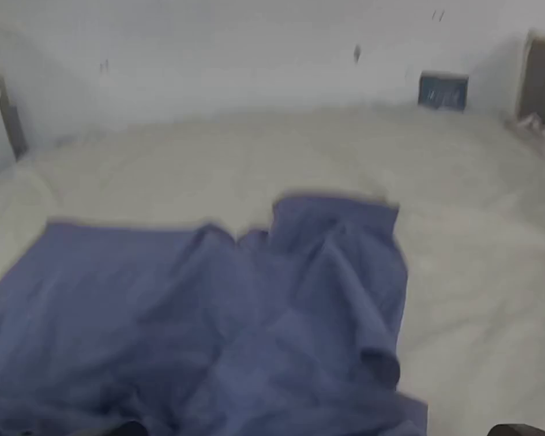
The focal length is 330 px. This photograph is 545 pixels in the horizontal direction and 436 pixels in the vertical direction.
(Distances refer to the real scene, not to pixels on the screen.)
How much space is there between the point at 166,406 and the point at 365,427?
0.515ft

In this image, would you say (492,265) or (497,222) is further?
(497,222)

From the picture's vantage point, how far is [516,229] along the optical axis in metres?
0.359

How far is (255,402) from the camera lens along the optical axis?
214 millimetres

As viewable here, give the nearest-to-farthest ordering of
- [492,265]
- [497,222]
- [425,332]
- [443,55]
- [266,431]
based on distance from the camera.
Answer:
[266,431] < [425,332] < [492,265] < [497,222] < [443,55]

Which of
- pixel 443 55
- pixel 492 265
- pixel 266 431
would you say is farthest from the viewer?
pixel 443 55

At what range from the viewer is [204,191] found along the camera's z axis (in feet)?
1.804

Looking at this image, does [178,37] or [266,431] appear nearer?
[266,431]

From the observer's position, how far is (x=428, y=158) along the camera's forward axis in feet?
1.866

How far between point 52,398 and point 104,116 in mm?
1314

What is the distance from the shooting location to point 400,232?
0.386m

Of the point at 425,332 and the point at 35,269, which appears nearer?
the point at 425,332

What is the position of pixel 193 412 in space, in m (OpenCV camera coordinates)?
(-0.065, 0.144, 0.216)

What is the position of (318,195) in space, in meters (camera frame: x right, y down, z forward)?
(0.063, -0.033, 0.459)

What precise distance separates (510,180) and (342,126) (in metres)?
0.425

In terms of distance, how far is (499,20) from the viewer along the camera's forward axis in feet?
2.749

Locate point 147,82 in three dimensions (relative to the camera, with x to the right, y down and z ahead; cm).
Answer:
(-49.9, -53.9, 118.9)

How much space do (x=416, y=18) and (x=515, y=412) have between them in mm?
1157

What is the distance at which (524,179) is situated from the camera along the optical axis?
471mm

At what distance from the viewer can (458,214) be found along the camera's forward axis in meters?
0.403

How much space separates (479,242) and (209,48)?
1098 millimetres

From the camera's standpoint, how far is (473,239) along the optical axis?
35.8 cm

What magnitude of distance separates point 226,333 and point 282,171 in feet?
1.174
